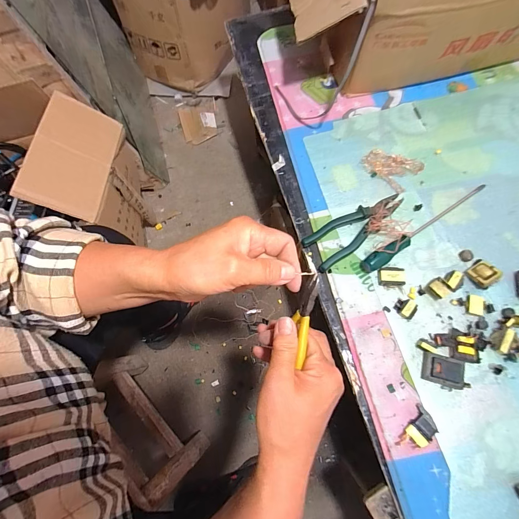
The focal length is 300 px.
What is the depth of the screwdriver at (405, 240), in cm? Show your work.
Edge pixels: (362, 271), (483, 184)
Physical span across the line of sight ≈ 26.2 cm
Apparent span = √((483 − 362)² + (271 − 184)²) = 149 px
Depth = focal length × physical span / apparent span = 300 × 26.2 / 149 = 52.8 cm
